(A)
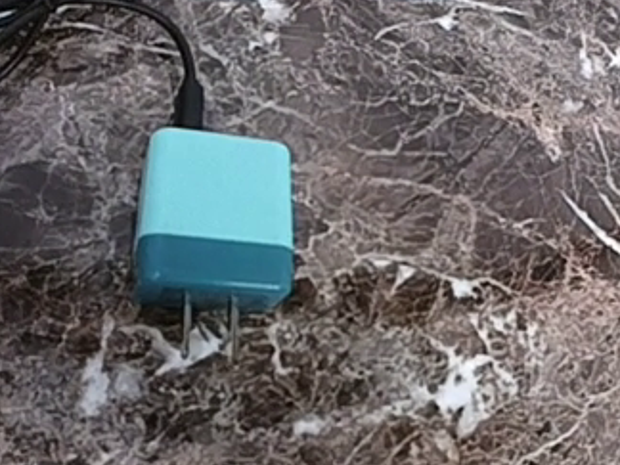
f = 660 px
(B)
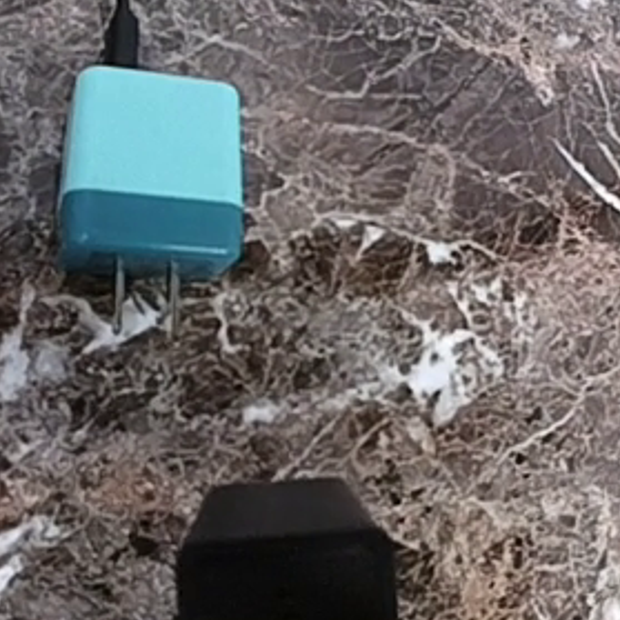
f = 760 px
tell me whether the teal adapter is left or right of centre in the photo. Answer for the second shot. Left
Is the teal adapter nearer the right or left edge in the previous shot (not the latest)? Left
